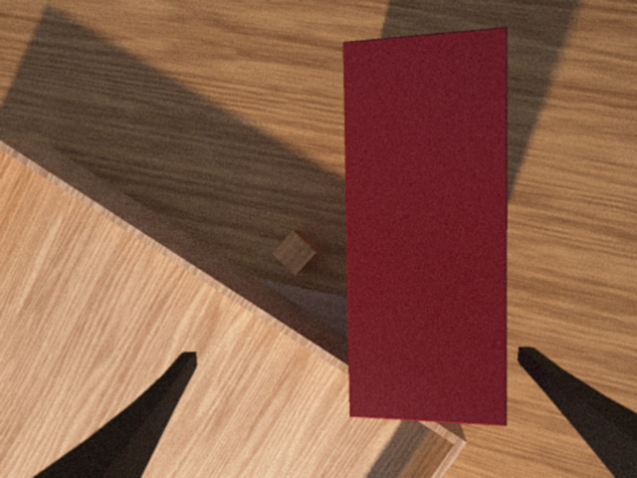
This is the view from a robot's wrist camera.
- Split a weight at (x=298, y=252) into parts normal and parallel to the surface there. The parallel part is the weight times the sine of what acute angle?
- 0°
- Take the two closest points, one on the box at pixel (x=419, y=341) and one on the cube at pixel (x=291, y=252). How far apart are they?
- 2.5 cm
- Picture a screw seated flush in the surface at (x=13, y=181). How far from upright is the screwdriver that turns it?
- 90°
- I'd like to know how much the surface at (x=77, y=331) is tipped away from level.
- 0°
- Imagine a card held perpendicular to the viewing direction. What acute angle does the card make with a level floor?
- 10°
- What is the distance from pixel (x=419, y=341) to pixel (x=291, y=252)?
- 10.6 cm
